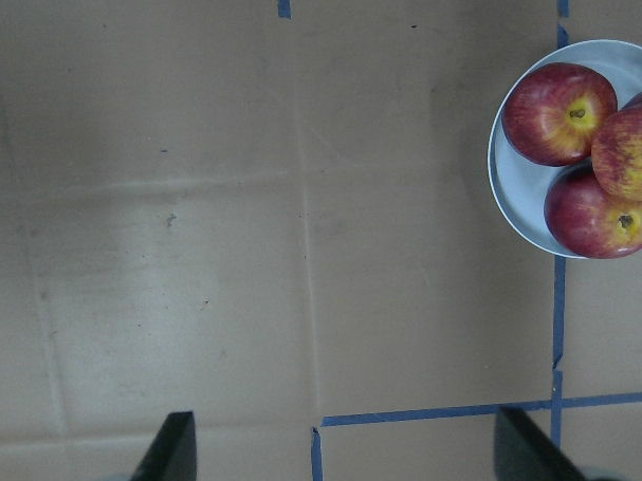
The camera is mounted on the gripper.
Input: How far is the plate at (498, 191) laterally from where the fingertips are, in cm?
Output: right by 15.5
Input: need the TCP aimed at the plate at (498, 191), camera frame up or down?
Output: up
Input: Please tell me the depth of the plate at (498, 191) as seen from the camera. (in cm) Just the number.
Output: 42.7
